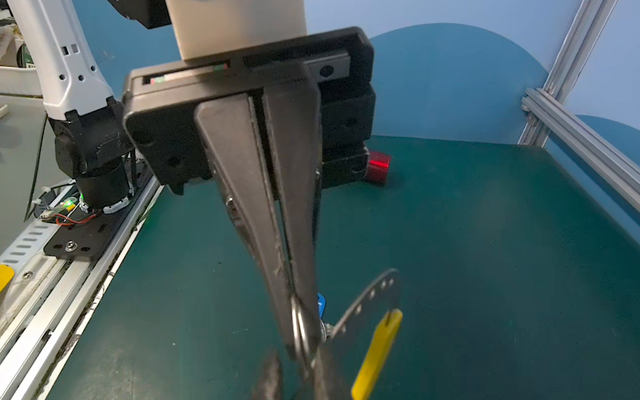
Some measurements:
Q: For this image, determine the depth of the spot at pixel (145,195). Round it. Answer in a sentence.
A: From where the picture was taken, the spot at pixel (145,195) is about 20 inches away.
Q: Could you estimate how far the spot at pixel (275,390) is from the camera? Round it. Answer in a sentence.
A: Measured from the camera, the spot at pixel (275,390) is 3 inches away.
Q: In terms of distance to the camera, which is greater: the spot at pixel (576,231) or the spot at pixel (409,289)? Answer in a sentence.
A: Measured from the camera, the farther of the spot at pixel (576,231) and the spot at pixel (409,289) is the spot at pixel (576,231).
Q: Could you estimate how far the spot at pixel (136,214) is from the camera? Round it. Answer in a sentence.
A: From the viewpoint of this photo, the spot at pixel (136,214) is 19 inches away.
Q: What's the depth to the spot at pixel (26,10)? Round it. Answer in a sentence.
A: The depth of the spot at pixel (26,10) is 12 inches.
